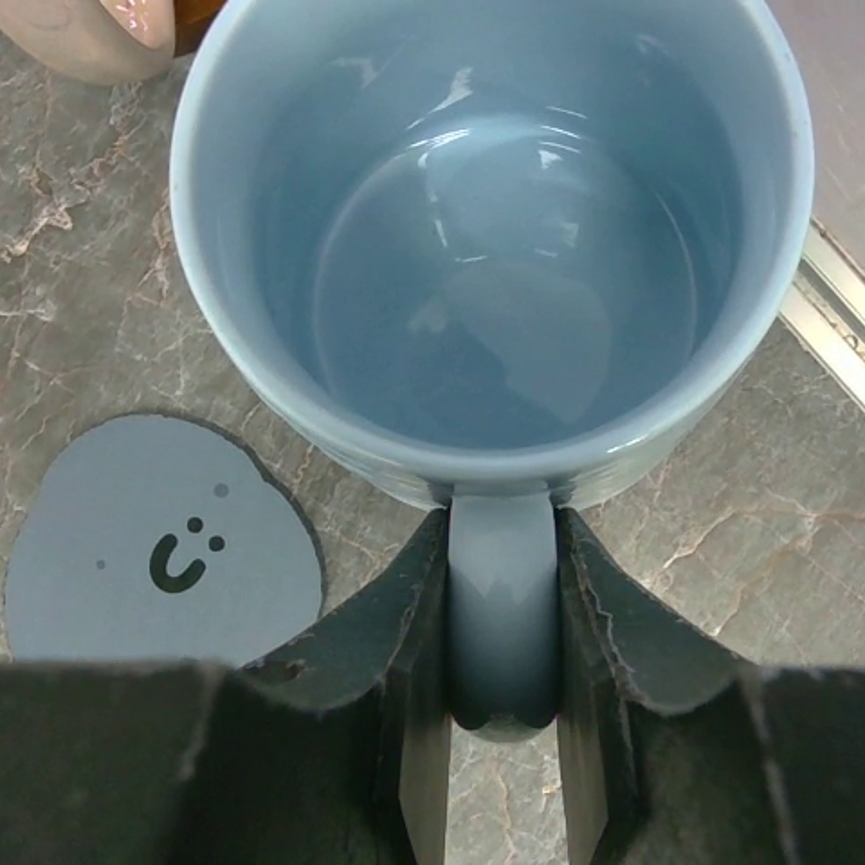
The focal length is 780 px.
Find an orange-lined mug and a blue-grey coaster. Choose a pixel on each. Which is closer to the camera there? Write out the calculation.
Orange-lined mug: at (105, 40), depth ≈ 15.0 cm
Blue-grey coaster: at (164, 566), depth ≈ 20.2 cm
Depths: 15.0 < 20.2
Closer to the camera: orange-lined mug
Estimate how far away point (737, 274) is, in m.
0.123
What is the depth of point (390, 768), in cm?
7.6
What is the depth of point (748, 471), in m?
0.204
